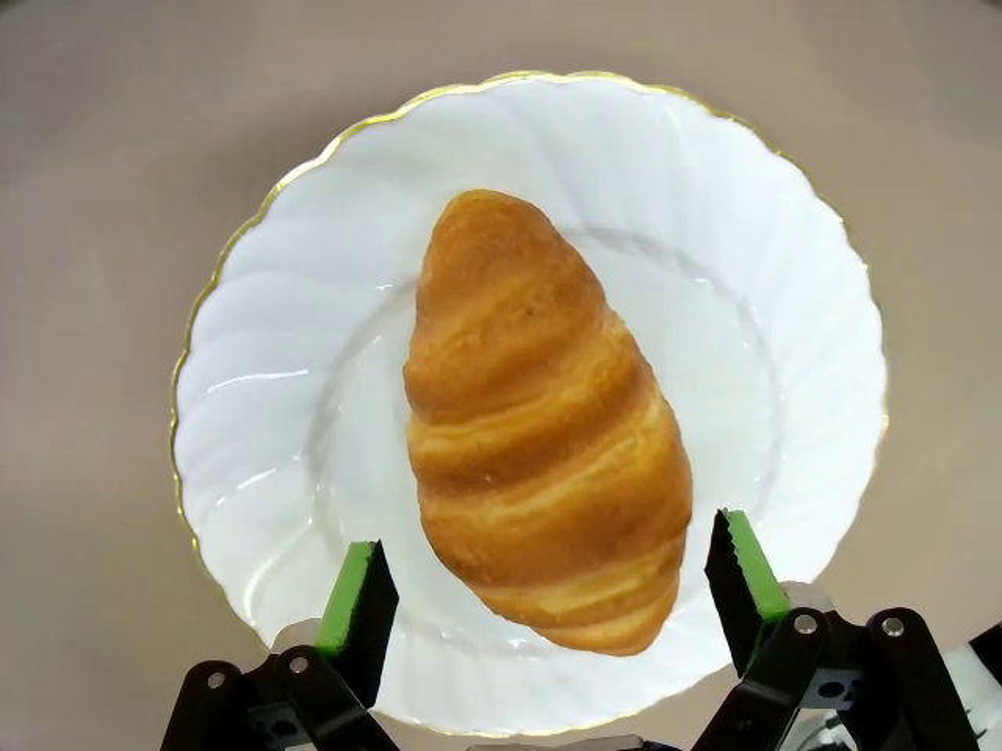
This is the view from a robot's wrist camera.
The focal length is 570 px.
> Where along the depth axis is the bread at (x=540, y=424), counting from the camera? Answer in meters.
0.118 m.
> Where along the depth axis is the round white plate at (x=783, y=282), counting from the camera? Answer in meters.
0.147 m.
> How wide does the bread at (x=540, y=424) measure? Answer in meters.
0.062 m.
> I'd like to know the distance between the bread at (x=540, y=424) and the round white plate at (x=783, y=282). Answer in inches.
3.4 in.
